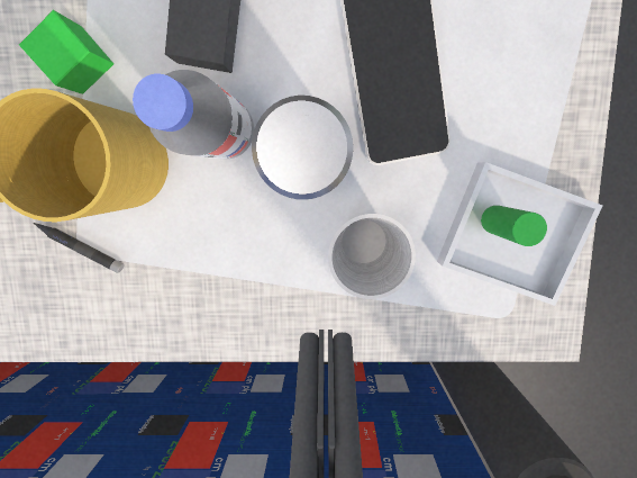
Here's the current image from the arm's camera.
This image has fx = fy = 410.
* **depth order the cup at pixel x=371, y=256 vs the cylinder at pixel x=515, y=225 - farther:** The cup
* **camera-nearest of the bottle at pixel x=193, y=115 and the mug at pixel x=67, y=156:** The bottle
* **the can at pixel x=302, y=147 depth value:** 264 mm
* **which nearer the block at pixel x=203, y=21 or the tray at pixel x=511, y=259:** The block
